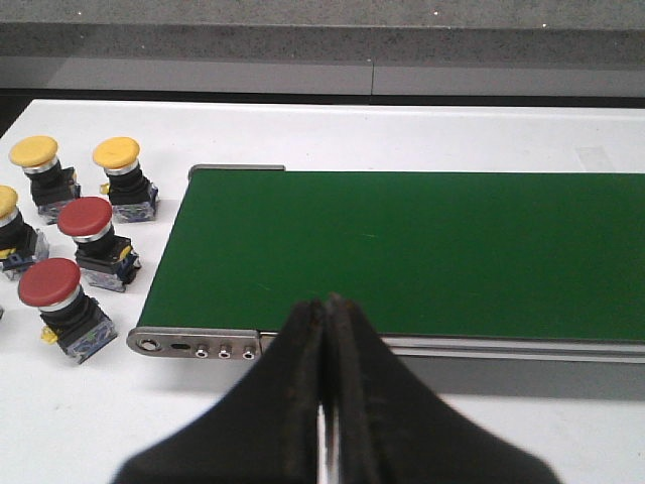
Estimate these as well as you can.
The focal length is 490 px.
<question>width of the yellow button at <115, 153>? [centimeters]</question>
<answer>3.7</answer>
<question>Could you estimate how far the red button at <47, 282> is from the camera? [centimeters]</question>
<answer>31.9</answer>
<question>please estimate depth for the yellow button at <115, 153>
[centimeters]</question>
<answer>41.1</answer>
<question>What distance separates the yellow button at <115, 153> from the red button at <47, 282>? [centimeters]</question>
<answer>13.2</answer>
